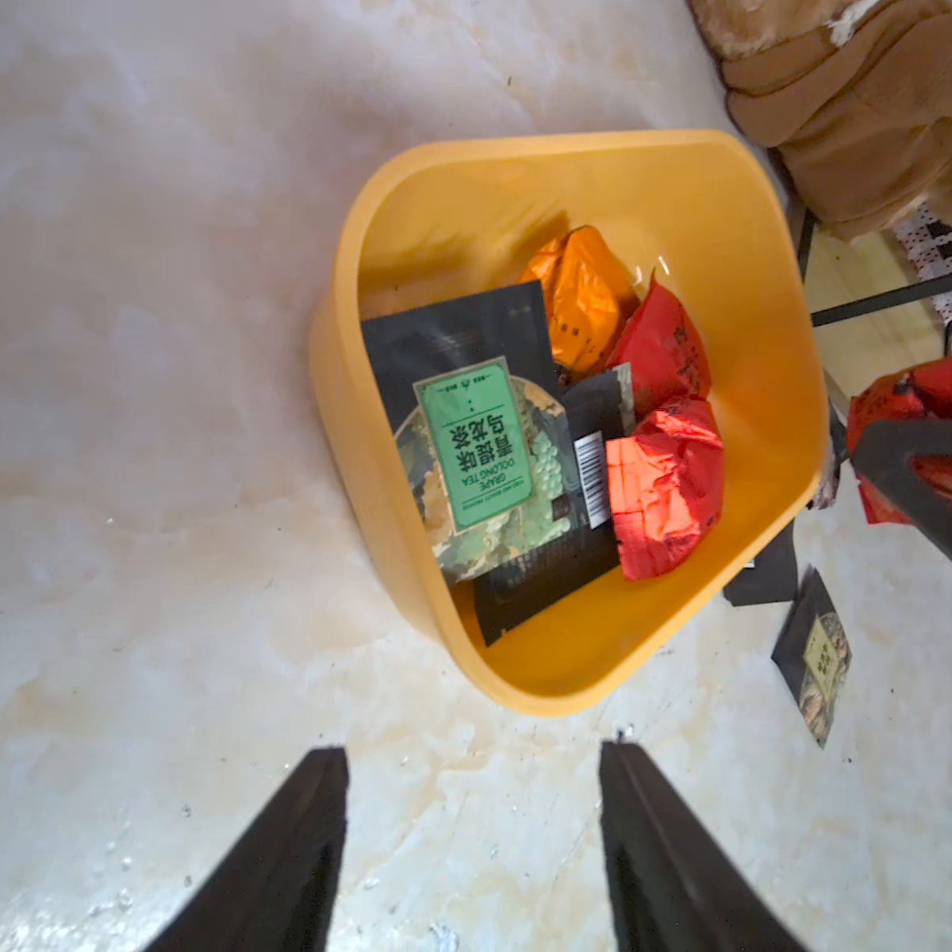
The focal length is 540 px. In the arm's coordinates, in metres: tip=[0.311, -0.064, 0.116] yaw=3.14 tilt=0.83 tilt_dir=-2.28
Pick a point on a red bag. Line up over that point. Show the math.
Red bag: pixel (666, 461)
Where the gripper would land: (290, 666)
Offset right in the image ≈ 0.126 m
Offset up in the image ≈ 0.067 m
Image right, in the arm's axes = (cos(yaw), sin(yaw)) = (cos(3.14), sin(3.14)) = (-1.000, 0.002)
Image up, in the arm's axes = (-sin(yaw), cos(yaw)) = (-0.002, -1.000)
Move = offset right × image right + offset up × image up = 0.126 × (-1.000, 0.002) + 0.067 × (-0.002, -1.000) = (-0.126, -0.067) m
New position = tip + move = (0.311, -0.064) + (-0.126, -0.067) = (0.185, -0.131) m
Distance to move = √((-0.126)² + (-0.067)²) = 0.143 m
Lined up already (within 0.02 m)? 0.143 ≥ 0.02, so no
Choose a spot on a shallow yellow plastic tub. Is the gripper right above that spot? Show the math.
Shallow yellow plastic tub: pixel (455, 213)
Where the gripper would land: (290, 666)
Offset right in the image ≈ 0.039 m
Offset up in the image ≈ 0.145 m
Image right, in the arm's axes = (cos(yaw), sin(yaw)) = (cos(3.14), sin(3.14)) = (-1.000, 0.002)
Image up, in the arm's axes = (-sin(yaw), cos(yaw)) = (-0.002, -1.000)
Move = offset right × image right + offset up × image up = 0.039 × (-1.000, 0.002) + 0.145 × (-0.002, -1.000) = (-0.039, -0.145) m
New position = tip + move = (0.311, -0.064) + (-0.039, -0.145) = (0.272, -0.209) m
Distance to move = √((-0.039)² + (-0.145)²) = 0.150 m
Lined up (within 0.02 m)? 0.150 ≥ 0.02, so no
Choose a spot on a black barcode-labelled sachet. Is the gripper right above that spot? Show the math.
Black barcode-labelled sachet: pixel (587, 447)
Where the gripper would land: (290, 666)
Offset right in the image ≈ 0.104 m
Offset up in the image ≈ 0.073 m
Image right, in the arm's axes = (cos(yaw), sin(yaw)) = (cos(3.14), sin(3.14)) = (-1.000, 0.002)
Image up, in the arm's axes = (-sin(yaw), cos(yaw)) = (-0.002, -1.000)
Move = offset right × image right + offset up × image up = 0.104 × (-1.000, 0.002) + 0.073 × (-0.002, -1.000) = (-0.104, -0.073) m
New position = tip + move = (0.311, -0.064) + (-0.104, -0.073) = (0.207, -0.137) m
Distance to move = √((-0.104)² + (-0.073)²) = 0.127 m
Lined up (within 0.02 m)? 0.127 ≥ 0.02, so no
